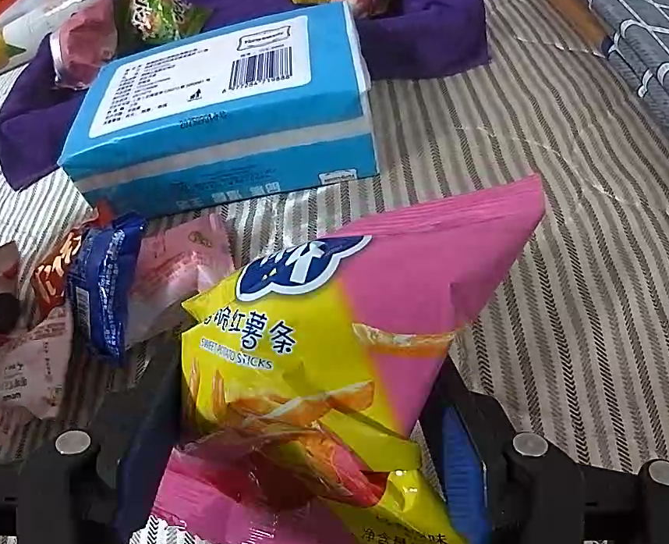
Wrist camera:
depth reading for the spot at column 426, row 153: 23.8 centimetres
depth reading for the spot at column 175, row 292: 19.5 centimetres
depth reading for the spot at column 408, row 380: 9.1 centimetres
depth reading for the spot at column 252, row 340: 9.4 centimetres
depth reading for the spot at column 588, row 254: 18.7 centimetres
